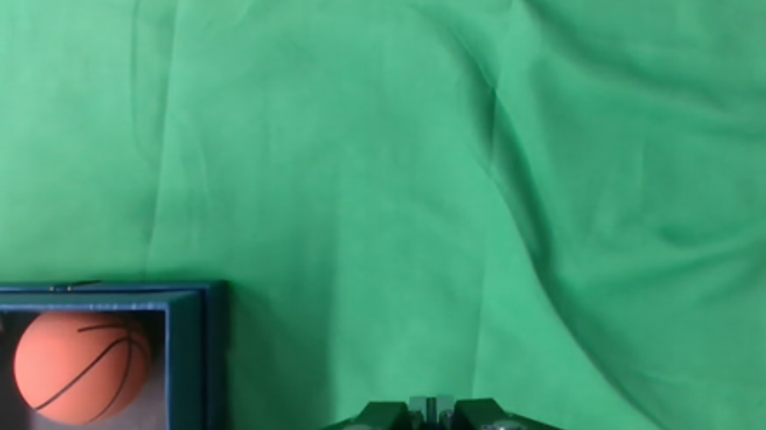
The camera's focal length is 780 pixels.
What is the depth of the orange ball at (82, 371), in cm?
35.1
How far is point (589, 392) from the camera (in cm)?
42.2
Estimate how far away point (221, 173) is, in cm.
42.5
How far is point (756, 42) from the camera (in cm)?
42.6
